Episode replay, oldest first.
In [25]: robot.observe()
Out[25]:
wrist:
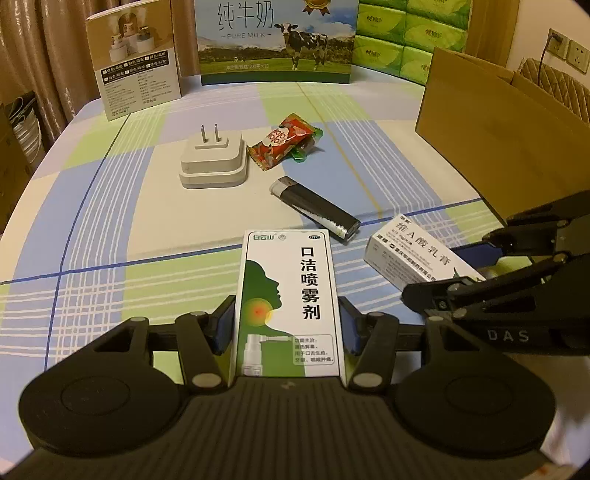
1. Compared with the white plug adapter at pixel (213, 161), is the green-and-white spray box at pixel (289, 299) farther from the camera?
nope
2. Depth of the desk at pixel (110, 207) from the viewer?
22.7 centimetres
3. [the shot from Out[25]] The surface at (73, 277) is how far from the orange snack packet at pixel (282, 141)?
23.0 centimetres
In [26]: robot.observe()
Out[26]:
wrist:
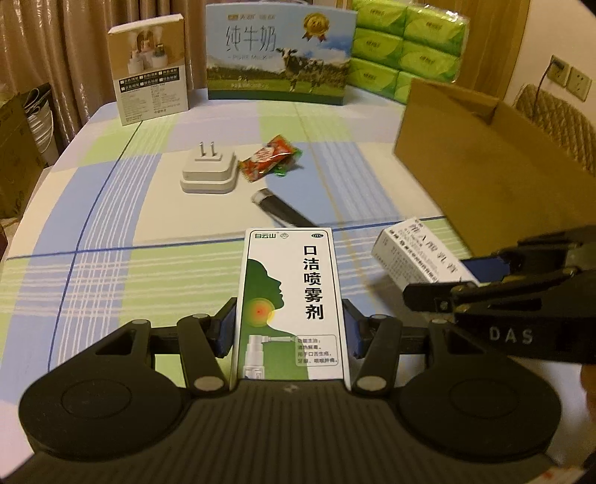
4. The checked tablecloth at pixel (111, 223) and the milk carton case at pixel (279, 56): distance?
39.9 centimetres
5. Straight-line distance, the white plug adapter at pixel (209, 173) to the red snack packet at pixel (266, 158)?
7.2 centimetres
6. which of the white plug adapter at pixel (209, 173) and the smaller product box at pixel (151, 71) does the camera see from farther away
the smaller product box
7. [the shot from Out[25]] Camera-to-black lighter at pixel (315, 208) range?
21.9 centimetres
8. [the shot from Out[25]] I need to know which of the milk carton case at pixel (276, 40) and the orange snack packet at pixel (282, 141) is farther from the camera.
the milk carton case
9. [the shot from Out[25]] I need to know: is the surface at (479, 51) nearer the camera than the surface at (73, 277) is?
nope
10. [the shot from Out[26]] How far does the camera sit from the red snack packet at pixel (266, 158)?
32.1 centimetres
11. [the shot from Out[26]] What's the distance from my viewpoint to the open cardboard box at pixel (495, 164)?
21.1 centimetres
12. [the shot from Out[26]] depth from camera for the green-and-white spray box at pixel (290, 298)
14.0 centimetres
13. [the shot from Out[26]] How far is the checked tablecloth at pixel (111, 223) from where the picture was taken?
26.1 centimetres
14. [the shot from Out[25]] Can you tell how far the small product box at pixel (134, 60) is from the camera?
30.3 centimetres
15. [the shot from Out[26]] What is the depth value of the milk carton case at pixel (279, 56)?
43.1 centimetres
